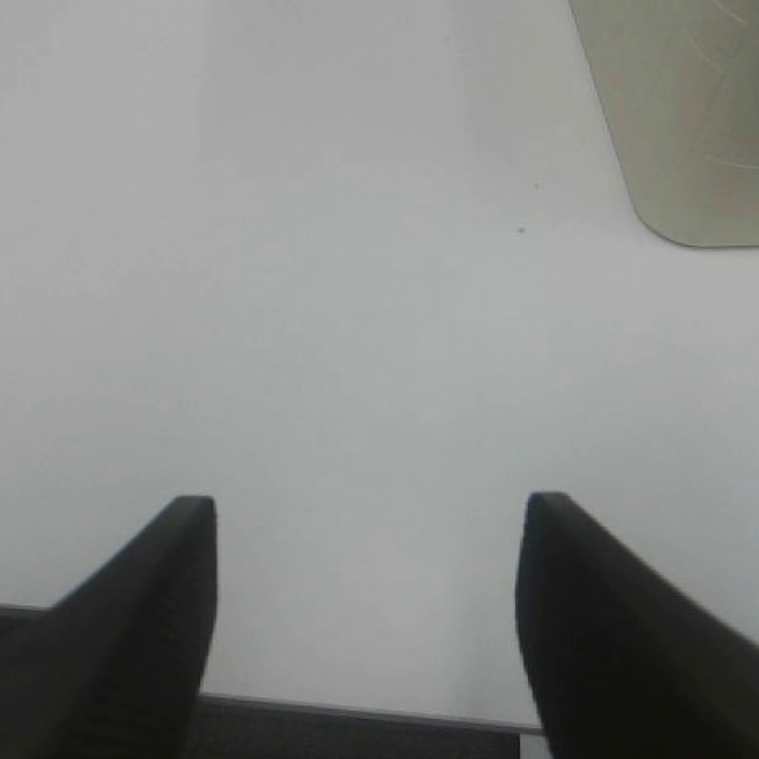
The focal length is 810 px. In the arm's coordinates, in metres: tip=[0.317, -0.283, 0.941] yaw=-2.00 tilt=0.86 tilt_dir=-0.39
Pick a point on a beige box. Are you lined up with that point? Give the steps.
Beige box: at (738, 115)
Where the gripper would land, going straight down: (377, 692)
Gap right in the picture ≈ 0.155 m
Gap up in the picture ≈ 0.216 m
Picture right, in the arm's axes = (cos(yaw), sin(yaw)) = (cos(-2.00), sin(-2.00)) = (-0.416, -0.909)
Picture up, in the arm's axes = (-sin(yaw), cos(yaw)) = (0.909, -0.416)
Move = gap right × picture right + gap up × picture up = 0.155 × (-0.416, -0.909) + 0.216 × (0.909, -0.416) = (0.132, -0.231) m
Target = tip + move = (0.317, -0.283) + (0.132, -0.231) = (0.449, -0.514) m
Length of the move = √(0.132² + (-0.231)²) = 0.266 m
Lined up (within 0.02 m)? 0.266 ≥ 0.02, so no
